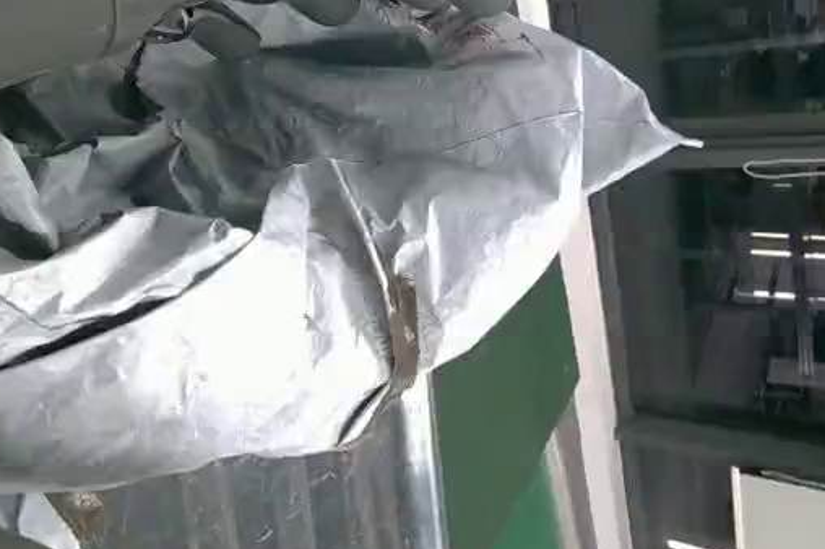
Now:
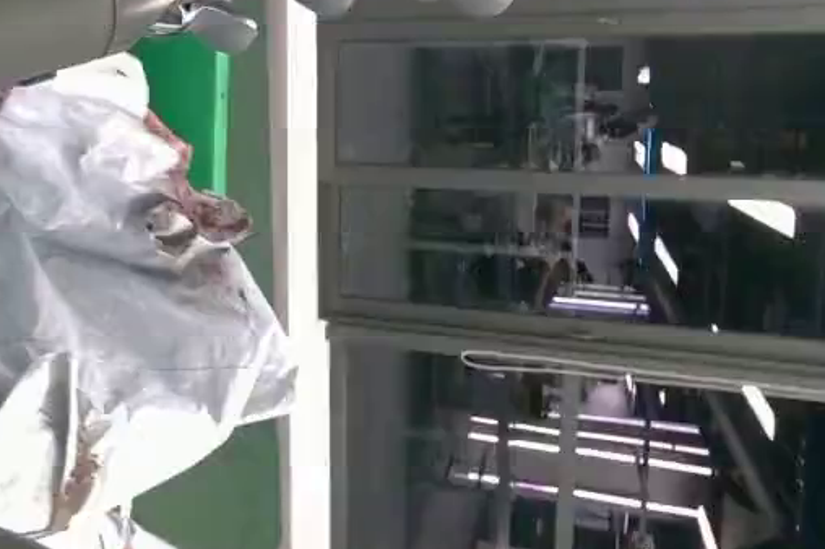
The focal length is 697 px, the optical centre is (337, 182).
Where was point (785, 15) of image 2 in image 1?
out of view
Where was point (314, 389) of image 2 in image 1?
[569, 222]
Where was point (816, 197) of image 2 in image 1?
out of view
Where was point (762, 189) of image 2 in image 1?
out of view
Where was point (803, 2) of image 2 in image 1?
out of view
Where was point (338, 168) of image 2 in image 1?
out of view
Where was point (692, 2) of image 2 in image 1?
out of view
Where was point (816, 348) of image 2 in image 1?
out of view
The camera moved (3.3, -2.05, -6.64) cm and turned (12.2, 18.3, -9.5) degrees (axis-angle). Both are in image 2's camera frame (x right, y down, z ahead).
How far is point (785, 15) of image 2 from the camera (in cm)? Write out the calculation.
In image 1: out of view, so can't triangulate
Depth by eye ~ 213.4 cm
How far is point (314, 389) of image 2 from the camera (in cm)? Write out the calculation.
In image 1: (569, 222)
Lens distortion: small
With the camera's turn undone = (569, 222) rotated by (-12.2, -18.3, 9.5) degrees = (321, 389)
Disparity in x = 321 - 314 = 7 px, too small to triangulate
Depth by eye ~ 279.5 cm
